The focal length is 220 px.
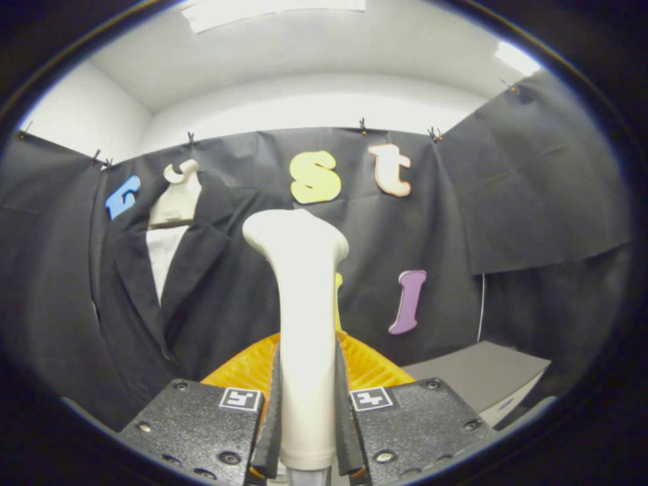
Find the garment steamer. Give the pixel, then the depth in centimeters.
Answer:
(301, 324), 11.4 centimeters

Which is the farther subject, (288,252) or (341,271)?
(341,271)

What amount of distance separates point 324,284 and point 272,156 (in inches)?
34.28

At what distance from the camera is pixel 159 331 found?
0.219 m

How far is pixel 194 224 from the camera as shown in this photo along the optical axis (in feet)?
0.917

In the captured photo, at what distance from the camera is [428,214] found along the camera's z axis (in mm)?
863

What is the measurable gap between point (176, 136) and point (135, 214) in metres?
1.499

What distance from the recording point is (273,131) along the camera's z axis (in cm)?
86.6

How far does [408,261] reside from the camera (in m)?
0.829

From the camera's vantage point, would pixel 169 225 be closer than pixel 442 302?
Yes

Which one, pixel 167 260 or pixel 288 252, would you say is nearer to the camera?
pixel 288 252

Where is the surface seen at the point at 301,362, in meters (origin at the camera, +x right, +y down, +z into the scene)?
(-0.011, 0.071, 0.096)

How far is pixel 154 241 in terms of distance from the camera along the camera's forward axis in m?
0.266

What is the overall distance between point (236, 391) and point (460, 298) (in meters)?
1.027

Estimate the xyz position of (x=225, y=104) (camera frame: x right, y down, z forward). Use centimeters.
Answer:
(-75.2, -127.5, 123.8)

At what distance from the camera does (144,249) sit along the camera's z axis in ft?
0.851

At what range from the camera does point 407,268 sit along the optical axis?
825 mm

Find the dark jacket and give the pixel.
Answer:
(170, 304)

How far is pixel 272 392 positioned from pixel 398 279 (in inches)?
32.19
